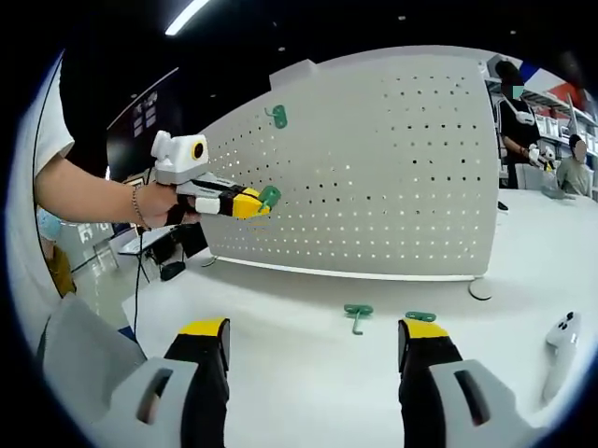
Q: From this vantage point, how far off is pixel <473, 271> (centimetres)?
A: around 25.3 centimetres
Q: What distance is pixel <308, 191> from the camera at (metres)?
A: around 0.343 metres
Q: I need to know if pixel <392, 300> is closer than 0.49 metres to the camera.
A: yes
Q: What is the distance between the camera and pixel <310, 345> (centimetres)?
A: around 23.5 centimetres
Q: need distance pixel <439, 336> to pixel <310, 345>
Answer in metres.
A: around 0.212 metres
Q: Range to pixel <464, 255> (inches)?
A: around 10.0 inches
